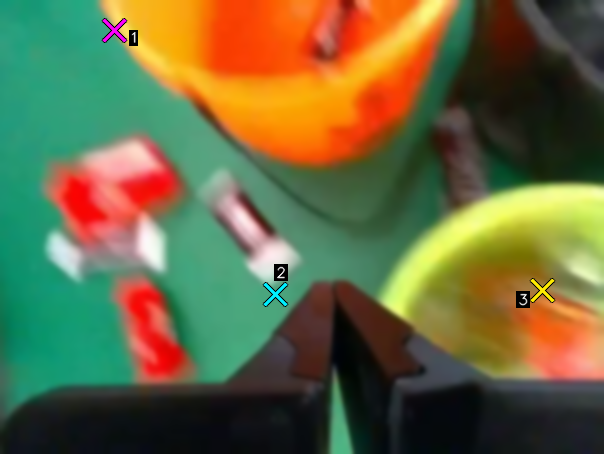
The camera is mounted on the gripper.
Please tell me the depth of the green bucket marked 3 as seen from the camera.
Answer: Approximately 18.2 cm
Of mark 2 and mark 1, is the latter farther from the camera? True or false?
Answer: True
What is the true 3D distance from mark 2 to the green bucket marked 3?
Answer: Approximately 16.3 cm
